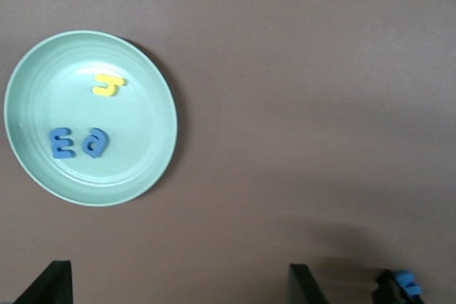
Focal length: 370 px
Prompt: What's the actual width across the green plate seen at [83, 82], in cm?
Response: About 19.8 centimeters.

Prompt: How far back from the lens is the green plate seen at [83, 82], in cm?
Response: I'd estimate 42.3 centimeters.

